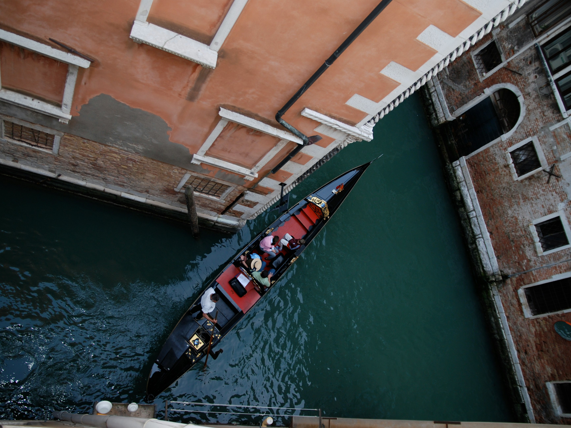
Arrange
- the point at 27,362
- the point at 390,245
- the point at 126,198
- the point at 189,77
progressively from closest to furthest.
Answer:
the point at 189,77 < the point at 27,362 < the point at 126,198 < the point at 390,245

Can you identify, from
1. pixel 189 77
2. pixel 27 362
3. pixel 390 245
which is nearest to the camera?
pixel 189 77

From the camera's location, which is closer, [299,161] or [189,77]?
[189,77]

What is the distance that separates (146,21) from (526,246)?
9.75 metres

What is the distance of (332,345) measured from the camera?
788 centimetres

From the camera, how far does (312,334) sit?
7842 mm

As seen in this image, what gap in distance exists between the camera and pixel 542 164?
9127 millimetres

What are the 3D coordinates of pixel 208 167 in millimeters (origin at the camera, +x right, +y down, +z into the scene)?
(-1376, -839, 6741)

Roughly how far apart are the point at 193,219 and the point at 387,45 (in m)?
4.92

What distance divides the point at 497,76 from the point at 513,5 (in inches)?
286

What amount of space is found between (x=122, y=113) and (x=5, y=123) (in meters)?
2.08

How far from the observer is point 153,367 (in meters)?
6.36

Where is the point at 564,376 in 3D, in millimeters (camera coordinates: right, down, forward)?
(6392, 3726, 8315)

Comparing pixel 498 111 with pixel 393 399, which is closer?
pixel 393 399

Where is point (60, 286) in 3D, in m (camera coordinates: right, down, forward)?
(-4.00, 1.28, 6.72)

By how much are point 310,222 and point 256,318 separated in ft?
8.13

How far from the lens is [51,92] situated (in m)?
5.46

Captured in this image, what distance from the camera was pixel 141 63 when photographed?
491cm

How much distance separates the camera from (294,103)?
5284mm

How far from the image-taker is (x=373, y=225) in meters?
9.49

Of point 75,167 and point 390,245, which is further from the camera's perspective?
point 390,245

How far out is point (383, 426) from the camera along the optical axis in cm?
664

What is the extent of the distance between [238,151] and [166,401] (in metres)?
4.14
